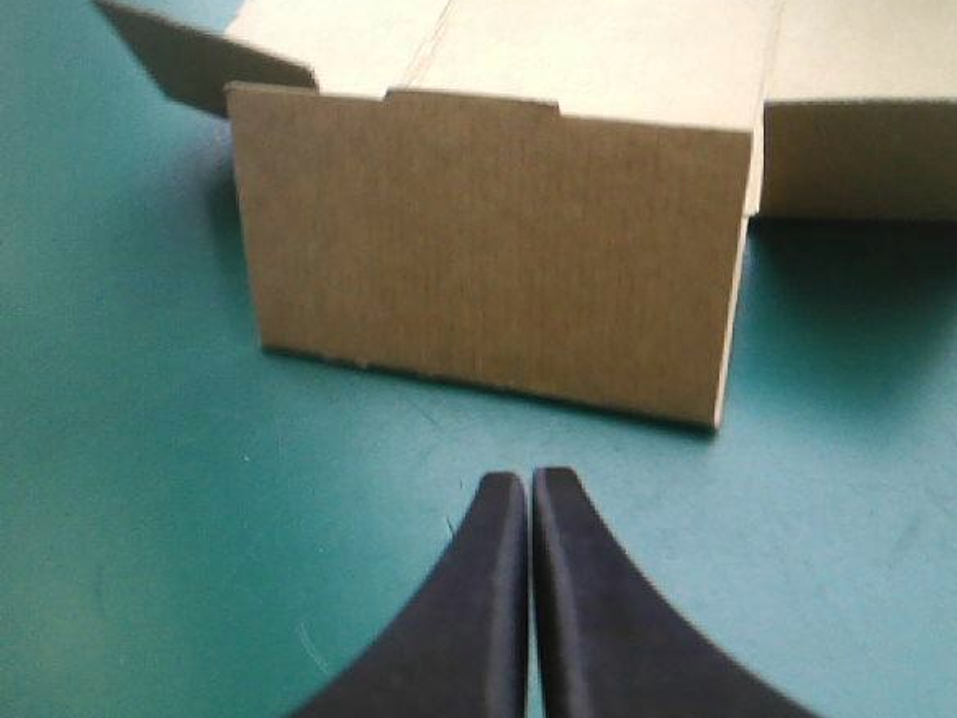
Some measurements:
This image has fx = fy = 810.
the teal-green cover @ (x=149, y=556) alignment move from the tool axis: 0.108 m to the left, 0.078 m down
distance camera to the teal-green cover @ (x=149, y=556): 0.239 m
